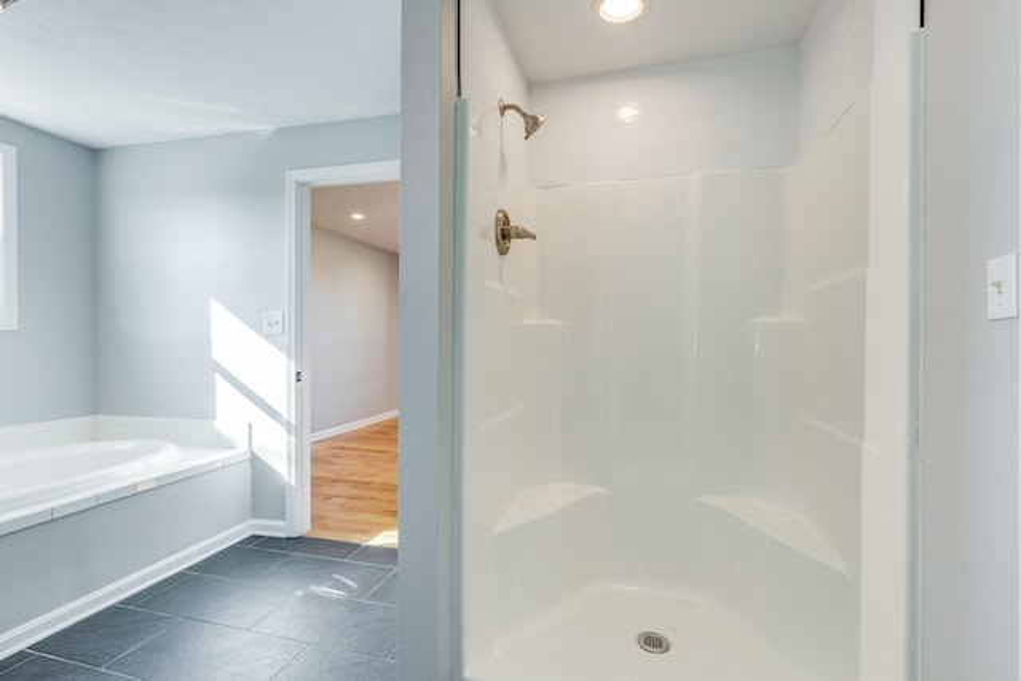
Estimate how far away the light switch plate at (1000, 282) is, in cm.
74.6
